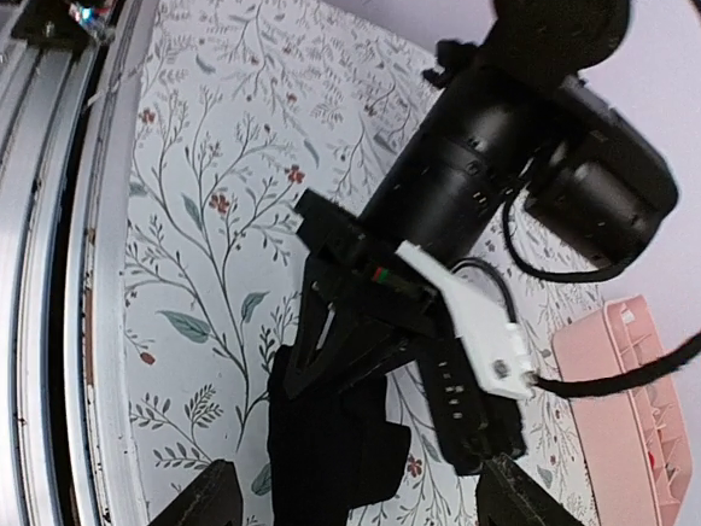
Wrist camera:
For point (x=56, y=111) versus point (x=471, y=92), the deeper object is point (x=56, y=111).
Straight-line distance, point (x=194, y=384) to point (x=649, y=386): 62.1 cm.
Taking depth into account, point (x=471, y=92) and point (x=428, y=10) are 59.6 cm apart.
